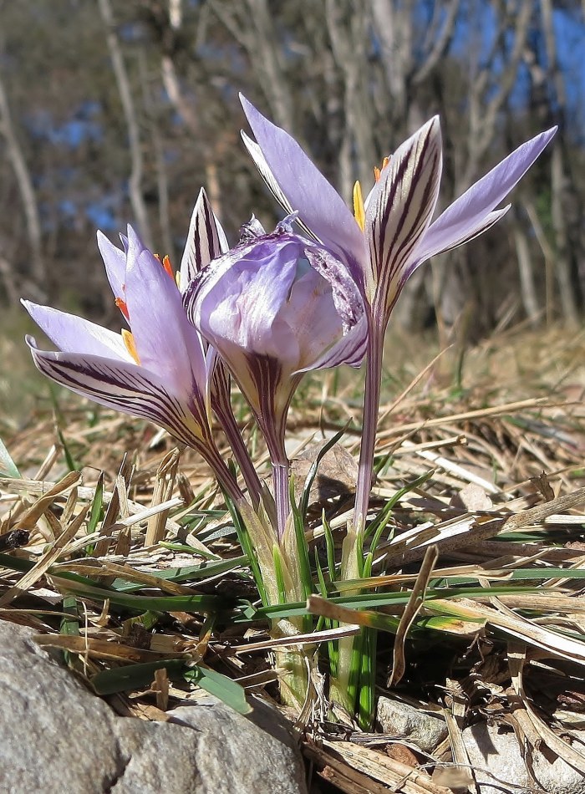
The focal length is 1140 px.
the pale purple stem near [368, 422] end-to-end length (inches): 1.7
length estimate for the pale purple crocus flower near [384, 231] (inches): 3.2
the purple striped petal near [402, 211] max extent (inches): 1.5
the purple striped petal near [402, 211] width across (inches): 0.5
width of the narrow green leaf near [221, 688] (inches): 0.2
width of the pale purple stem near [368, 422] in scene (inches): 0.1
